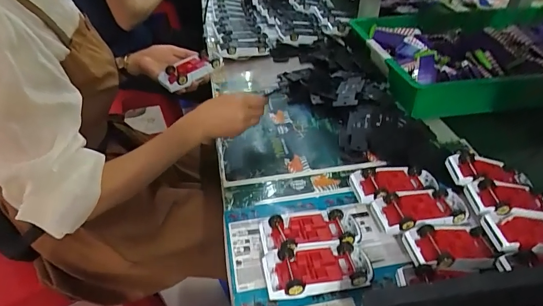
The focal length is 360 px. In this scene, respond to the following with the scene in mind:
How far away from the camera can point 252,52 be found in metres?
0.930

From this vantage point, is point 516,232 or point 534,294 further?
point 516,232

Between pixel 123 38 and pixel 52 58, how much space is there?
68.9 centimetres

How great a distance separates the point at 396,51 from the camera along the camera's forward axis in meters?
0.876

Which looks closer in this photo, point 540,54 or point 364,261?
point 364,261

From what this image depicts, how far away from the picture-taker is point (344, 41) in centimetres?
101.6

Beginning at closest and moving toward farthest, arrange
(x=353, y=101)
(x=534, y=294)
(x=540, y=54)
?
(x=534, y=294) → (x=353, y=101) → (x=540, y=54)

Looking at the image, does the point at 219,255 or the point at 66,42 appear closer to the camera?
the point at 66,42

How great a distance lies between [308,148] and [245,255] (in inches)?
9.46

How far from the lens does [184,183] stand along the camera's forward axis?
89.6 cm

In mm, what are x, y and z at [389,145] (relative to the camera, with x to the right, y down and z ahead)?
(204, -12, 628)

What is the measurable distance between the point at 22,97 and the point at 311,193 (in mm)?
404

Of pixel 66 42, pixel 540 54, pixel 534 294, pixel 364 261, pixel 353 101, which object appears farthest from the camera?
pixel 540 54

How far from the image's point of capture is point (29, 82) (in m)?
0.440

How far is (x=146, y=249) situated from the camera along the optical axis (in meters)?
0.712

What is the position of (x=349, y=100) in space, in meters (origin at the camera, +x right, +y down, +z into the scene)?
(0.149, -0.100, 0.692)

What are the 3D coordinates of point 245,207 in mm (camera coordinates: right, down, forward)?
(-40, 82, 548)

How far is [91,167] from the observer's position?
1.643 feet

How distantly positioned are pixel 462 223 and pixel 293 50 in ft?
2.014

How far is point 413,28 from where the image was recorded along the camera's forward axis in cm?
89.7

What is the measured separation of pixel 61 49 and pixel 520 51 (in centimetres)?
88.3

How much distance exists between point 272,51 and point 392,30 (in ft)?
1.004

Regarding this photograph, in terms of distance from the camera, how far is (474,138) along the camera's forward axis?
742 millimetres
